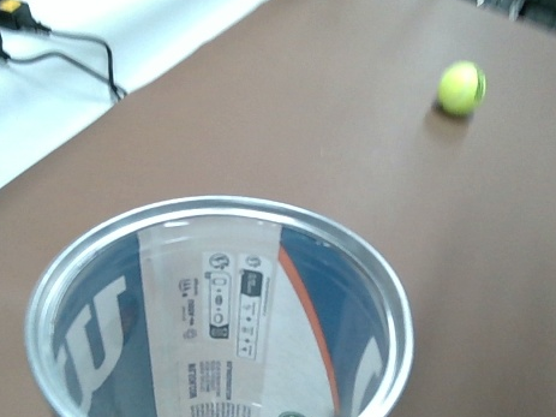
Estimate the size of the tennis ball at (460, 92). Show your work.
True span ≈ 7.8 cm
Edge pixels: (453, 114), (470, 63)
Apparent span = √((470 − 453)² + (114 − 63)²) = 54 px
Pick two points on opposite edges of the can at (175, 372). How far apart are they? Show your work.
True span ≈ 8.3 cm
Edge pixels: (33, 372), (408, 372)
Apparent span = 408 − 33 = 375 px
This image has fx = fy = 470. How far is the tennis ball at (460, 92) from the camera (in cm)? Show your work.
Distance = focal length × true span / apparent span = 470 × 7.8 / 54 = 67.9 cm
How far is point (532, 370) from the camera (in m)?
0.48
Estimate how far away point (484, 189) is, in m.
0.63
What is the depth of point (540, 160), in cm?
69.1
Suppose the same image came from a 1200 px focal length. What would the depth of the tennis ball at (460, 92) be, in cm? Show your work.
Distance = focal length × true span / apparent span = 1200 × 7.8 / 54 = 173.3 cm
